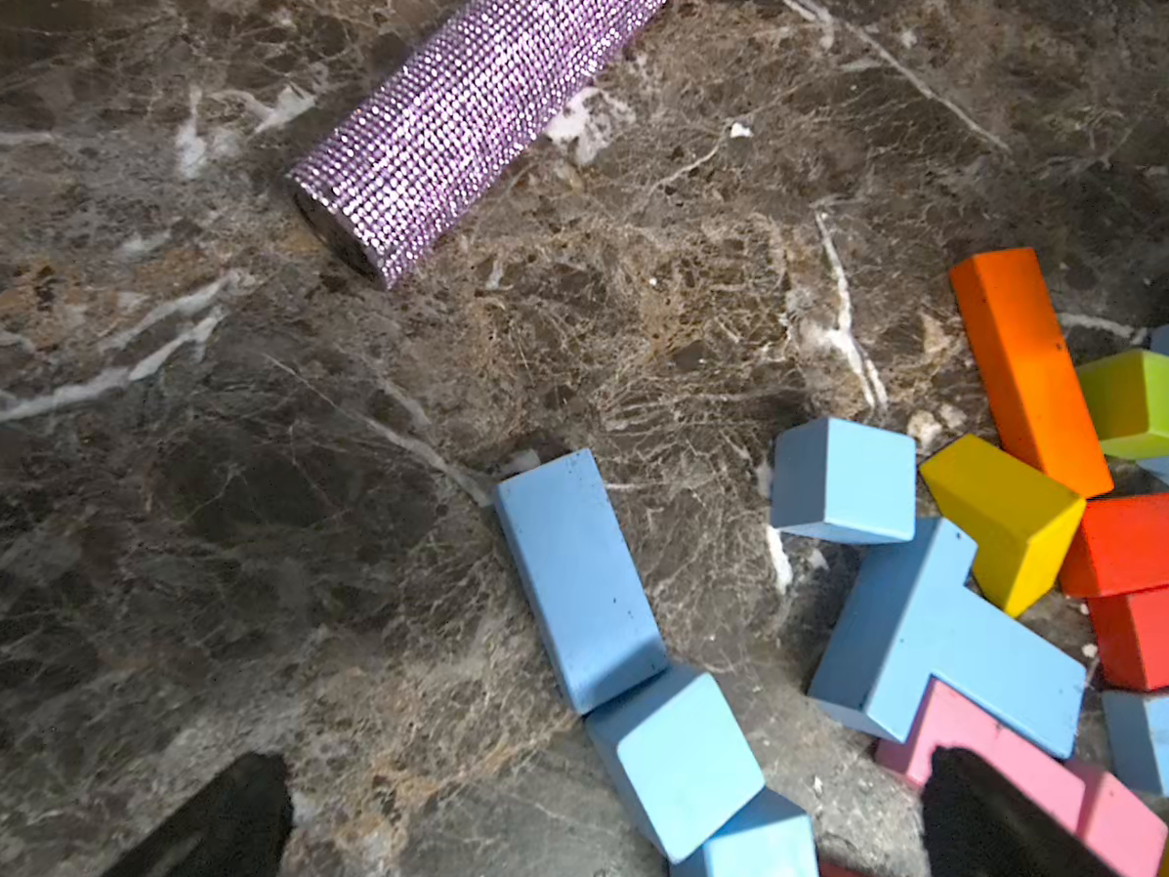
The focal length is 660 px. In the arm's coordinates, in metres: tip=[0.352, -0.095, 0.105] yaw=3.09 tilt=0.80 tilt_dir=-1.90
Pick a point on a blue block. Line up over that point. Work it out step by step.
Blue block: at (602, 640)
Going straight down, the gripper lands at: (507, 703)
Error right in the picture ~ 0.022 m
Error up in the picture ~ 0.016 m
Picture right, in the arm's axes = (cos(yaw), sin(yaw)) = (cos(3.09), sin(3.09)) = (-0.999, 0.052)
Picture up, in the arm's axes = (-sin(yaw), cos(yaw)) = (-0.052, -0.999)
Move = error right * picture right + error up * picture up = 0.022 * (-0.999, 0.052) + 0.016 * (-0.052, -0.999) = (-0.023, -0.015) m
New position = tip + move = (0.352, -0.095) + (-0.023, -0.015) = (0.329, -0.110) m
Distance to move = sqrt((-0.023)**2 + (-0.015)**2) = 0.027 m
Lined up before the move (within 0.02 m)? 0.027 >= 0.02, so no
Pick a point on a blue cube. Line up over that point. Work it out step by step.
Blue cube: at (842, 465)
Going straight down, the gripper lands at: (507, 703)
Error right in the picture ~ 0.090 m
Error up in the picture ~ 0.060 m
Picture right, in the arm's axes = (cos(yaw), sin(yaw)) = (cos(3.09), sin(3.09)) = (-0.999, 0.052)
Picture up, in the arm's axes = (-sin(yaw), cos(yaw)) = (-0.052, -0.999)
Move = error right * picture right + error up * picture up = 0.090 * (-0.999, 0.052) + 0.060 * (-0.052, -0.999) = (-0.093, -0.055) m
New position = tip + move = (0.352, -0.095) + (-0.093, -0.055) = (0.259, -0.150) m
Distance to move = sqrt((-0.093)**2 + (-0.055)**2) = 0.108 m
Lined up before the move (within 0.02 m)? 0.108 >= 0.02, so no
